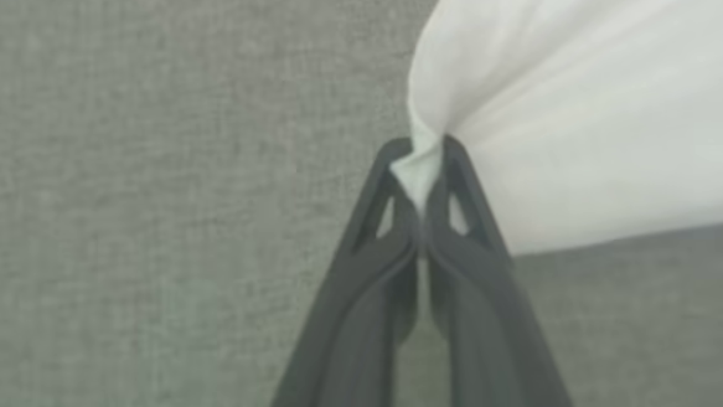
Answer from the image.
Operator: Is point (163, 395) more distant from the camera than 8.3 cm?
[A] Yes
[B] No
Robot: [A] Yes
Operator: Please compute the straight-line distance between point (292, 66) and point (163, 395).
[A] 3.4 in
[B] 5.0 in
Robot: [A] 3.4 in
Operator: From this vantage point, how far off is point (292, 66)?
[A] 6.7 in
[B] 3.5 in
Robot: [A] 6.7 in
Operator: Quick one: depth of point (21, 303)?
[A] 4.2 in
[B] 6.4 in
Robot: [B] 6.4 in
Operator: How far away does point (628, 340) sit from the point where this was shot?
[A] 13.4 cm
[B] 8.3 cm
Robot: [A] 13.4 cm
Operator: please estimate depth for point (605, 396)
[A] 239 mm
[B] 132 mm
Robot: [B] 132 mm
